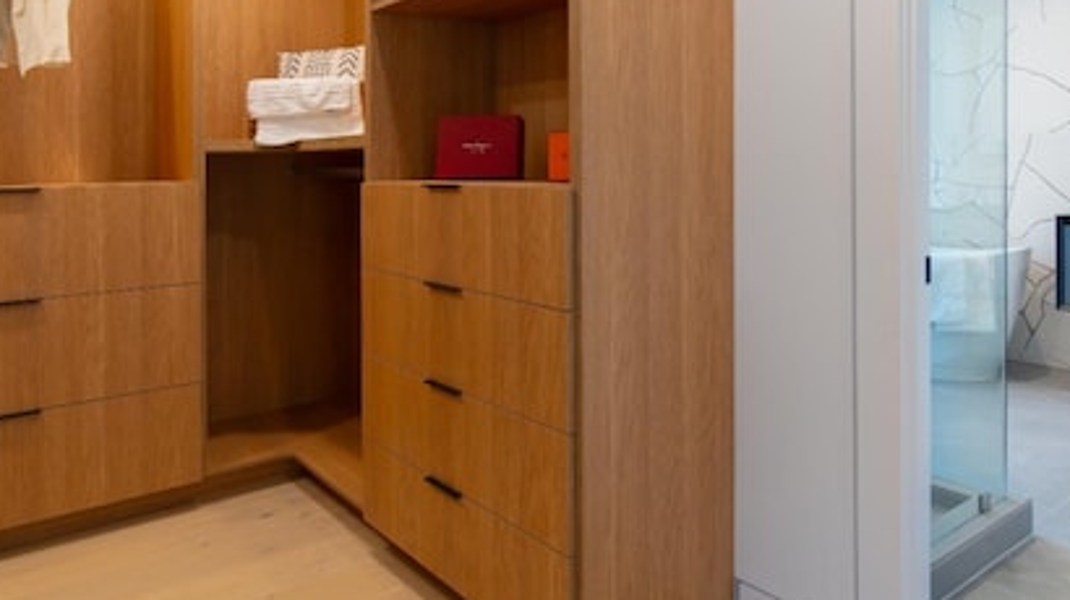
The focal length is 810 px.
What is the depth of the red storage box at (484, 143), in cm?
210.2
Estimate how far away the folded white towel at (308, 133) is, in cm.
269.7
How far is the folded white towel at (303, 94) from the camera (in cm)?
266.8
